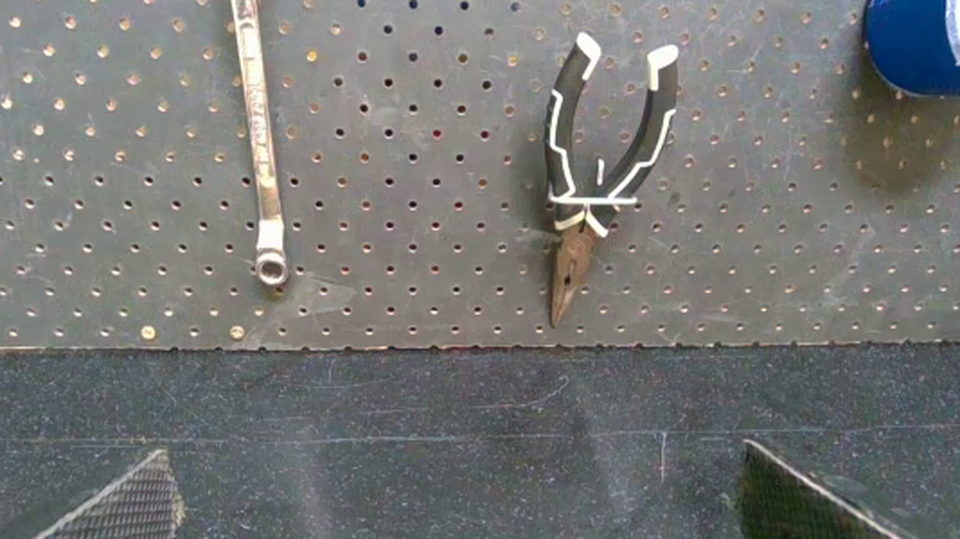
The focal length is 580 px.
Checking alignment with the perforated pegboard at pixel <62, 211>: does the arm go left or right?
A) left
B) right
A

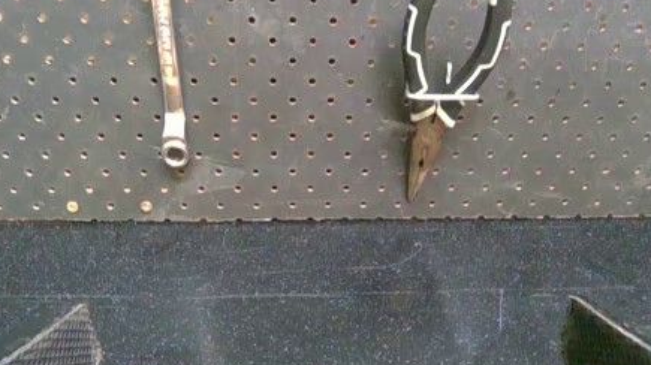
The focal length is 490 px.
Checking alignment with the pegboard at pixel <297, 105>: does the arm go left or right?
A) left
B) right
A

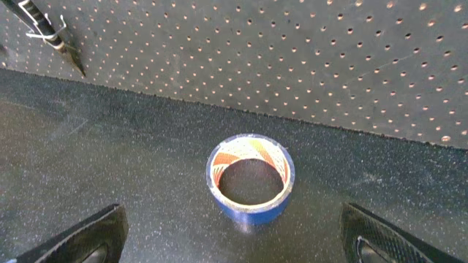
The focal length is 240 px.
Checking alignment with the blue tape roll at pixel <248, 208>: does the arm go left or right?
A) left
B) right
B

